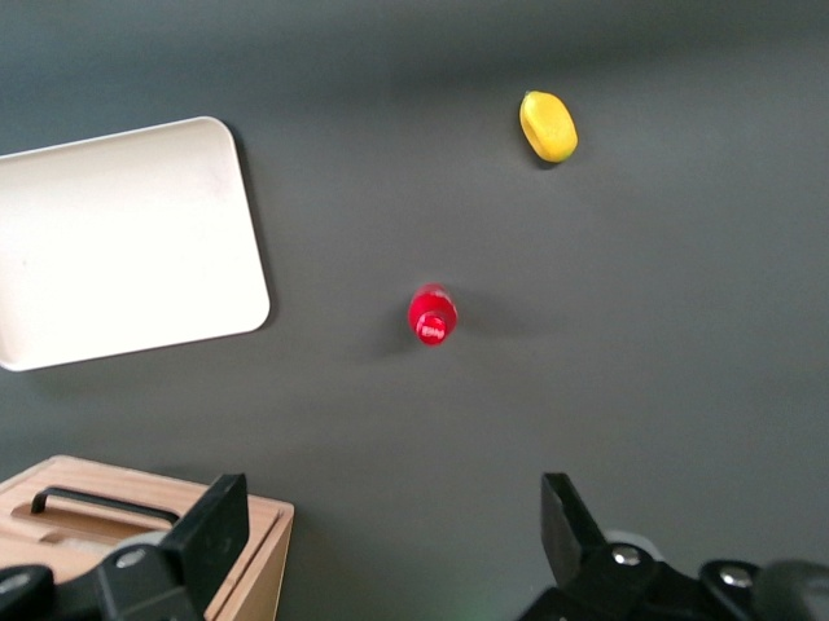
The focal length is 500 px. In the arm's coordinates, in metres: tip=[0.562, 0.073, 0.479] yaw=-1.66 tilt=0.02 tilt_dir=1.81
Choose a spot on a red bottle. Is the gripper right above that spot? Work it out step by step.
Red bottle: pixel (433, 313)
Spot straight below the gripper: (417, 325)
Offset right in the image ≈ 0.015 m
Offset up in the image ≈ 0.010 m
Image right, in the arm's axes = (cos(yaw), sin(yaw)) = (cos(-1.66), sin(-1.66)) = (-0.089, -0.996)
Image up, in the arm's axes = (-sin(yaw), cos(yaw)) = (0.996, -0.089)
Move = offset right × image right + offset up × image up = 0.015 × (-0.089, -0.996) + 0.010 × (0.996, -0.089) = (0.009, -0.016) m
Goal = tip + move = (0.562, 0.073) + (0.009, -0.016) = (0.571, 0.057) m
Length of the move = √(0.009² + (-0.016)²) = 0.018 m
Lined up (within 0.02 m)? 0.018 < 0.02, so yes
